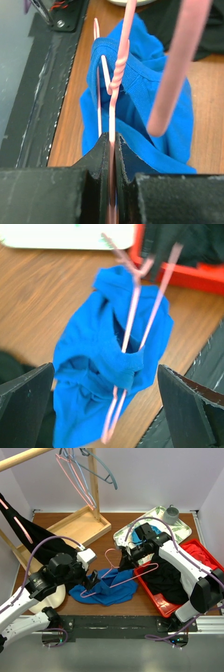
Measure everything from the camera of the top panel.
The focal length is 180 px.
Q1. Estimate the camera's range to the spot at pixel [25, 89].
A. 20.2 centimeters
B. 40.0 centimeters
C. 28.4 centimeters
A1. B

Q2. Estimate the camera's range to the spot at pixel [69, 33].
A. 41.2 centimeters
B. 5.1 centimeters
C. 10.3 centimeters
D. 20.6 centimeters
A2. A

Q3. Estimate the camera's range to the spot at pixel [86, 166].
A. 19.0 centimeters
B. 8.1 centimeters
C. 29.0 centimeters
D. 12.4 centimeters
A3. B

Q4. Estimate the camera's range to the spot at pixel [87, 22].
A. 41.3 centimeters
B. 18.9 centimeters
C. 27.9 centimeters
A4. A

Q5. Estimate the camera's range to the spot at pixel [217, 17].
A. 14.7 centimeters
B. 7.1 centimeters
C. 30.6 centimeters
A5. C

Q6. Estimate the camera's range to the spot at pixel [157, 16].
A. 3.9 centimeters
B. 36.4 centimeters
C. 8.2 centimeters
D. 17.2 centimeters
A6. B

